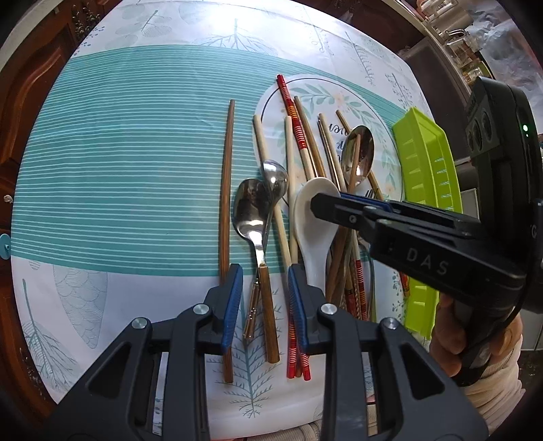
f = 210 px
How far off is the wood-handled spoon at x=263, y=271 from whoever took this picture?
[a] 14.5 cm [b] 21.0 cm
[a]

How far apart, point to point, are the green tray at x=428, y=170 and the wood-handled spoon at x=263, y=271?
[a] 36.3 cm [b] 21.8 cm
[b]

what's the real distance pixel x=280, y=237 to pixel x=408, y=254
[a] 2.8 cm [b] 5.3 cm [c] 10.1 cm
[c]

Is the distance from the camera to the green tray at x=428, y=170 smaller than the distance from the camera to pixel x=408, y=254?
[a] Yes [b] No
[b]

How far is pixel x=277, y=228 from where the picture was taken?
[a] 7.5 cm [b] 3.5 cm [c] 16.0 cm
[c]

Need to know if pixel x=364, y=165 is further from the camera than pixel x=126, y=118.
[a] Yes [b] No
[a]

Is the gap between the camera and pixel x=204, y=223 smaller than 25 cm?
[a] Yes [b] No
[a]

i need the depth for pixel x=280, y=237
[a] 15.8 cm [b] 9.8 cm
[a]

